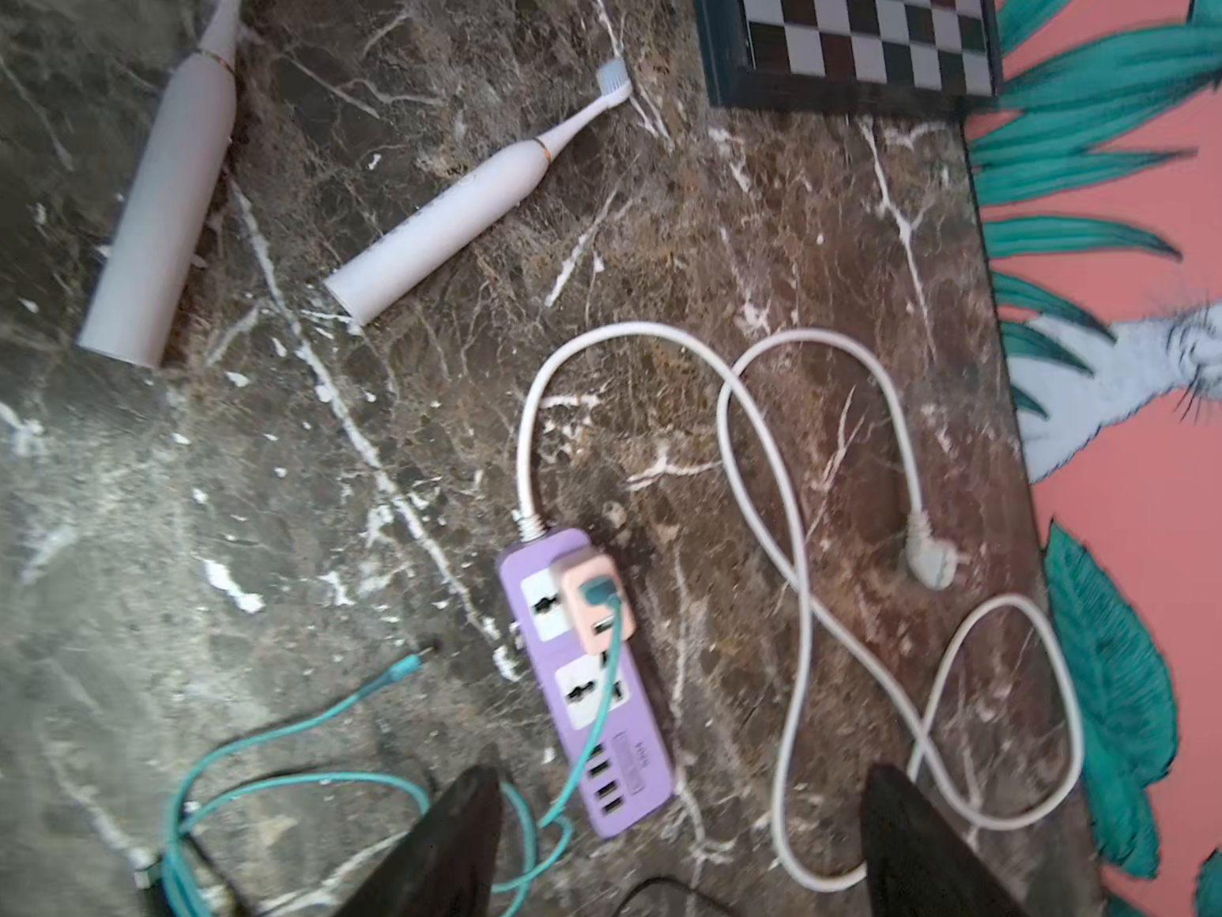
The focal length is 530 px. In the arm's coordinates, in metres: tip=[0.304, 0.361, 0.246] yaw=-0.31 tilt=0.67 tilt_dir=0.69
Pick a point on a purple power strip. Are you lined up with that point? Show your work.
Purple power strip: at (627, 782)
Spot straight below the gripper: (528, 621)
Gap right in the picture ≈ 0.058 m
Gap up in the picture ≈ -0.085 m
Picture right, in the arm's axes = (cos(yaw), sin(yaw)) = (cos(-0.31), sin(-0.31)) = (0.952, -0.305)
Picture up, in the arm's axes = (-sin(yaw), cos(yaw)) = (0.305, 0.952)
Move = gap right * picture right + gap up * picture up = 0.058 * (0.952, -0.305) + (-0.085) * (0.305, 0.952) = (0.029, -0.099) m
Goal = tip + move = (0.304, 0.361) + (0.029, -0.099) = (0.333, 0.262) m
Distance to move = sqrt(0.029^2 + (-0.099)^2) = 0.103 m
Lined up (within 0.02 m)? 0.103 >= 0.02, so no
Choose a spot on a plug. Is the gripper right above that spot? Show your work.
Plug: at (585, 571)
Spot straight below the gripper: (528, 621)
Gap right in the picture ≈ 0.026 m
Gap up in the picture ≈ 0.024 m
Picture right, in the arm's axes = (cos(yaw), sin(yaw)) = (cos(-0.31), sin(-0.31)) = (0.952, -0.305)
Picture up, in the arm's axes = (-sin(yaw), cos(yaw)) = (0.305, 0.952)
Move = gap right * picture right + gap up * picture up = 0.026 * (0.952, -0.305) + 0.024 * (0.305, 0.952) = (0.032, 0.015) m
Goal = tip + move = (0.304, 0.361) + (0.032, 0.015) = (0.336, 0.376) m
Distance to move = sqrt(0.032^2 + 0.015^2) = 0.035 m
Lined up (within 0.02 m)? 0.035 >= 0.02, so no
